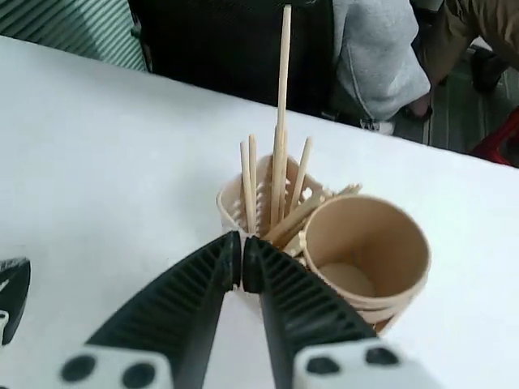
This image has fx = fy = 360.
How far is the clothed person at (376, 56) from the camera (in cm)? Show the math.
True size ≈ 10.8 cm
Edges: (337, 64), (413, 49)
Size in the image = √((413 − 337)² + (64 − 49)²) = 77 px
Depth = focal length × true size / size in the image = 360 × 10.8 / 77 = 50.5 cm
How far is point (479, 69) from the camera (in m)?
1.696
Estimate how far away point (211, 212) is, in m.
0.451
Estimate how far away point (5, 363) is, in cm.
34.2
